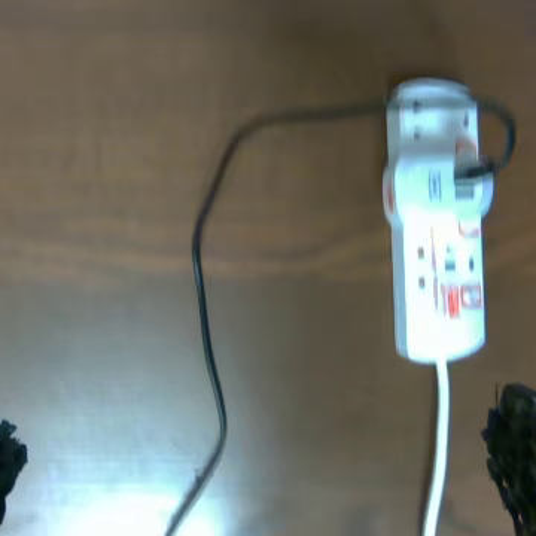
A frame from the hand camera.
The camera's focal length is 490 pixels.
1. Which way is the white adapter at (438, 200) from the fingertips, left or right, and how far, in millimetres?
Right 137 millimetres
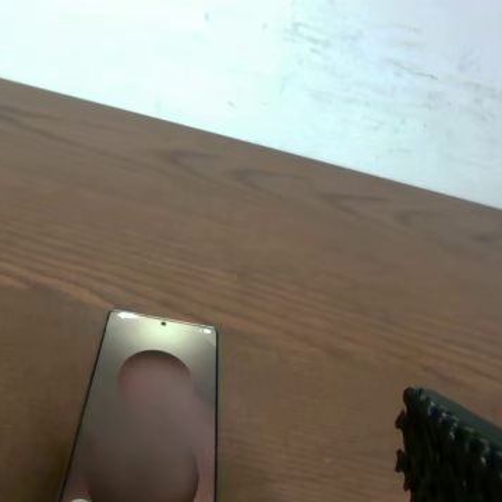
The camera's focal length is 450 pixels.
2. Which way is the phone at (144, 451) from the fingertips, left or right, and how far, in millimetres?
Left 28 millimetres
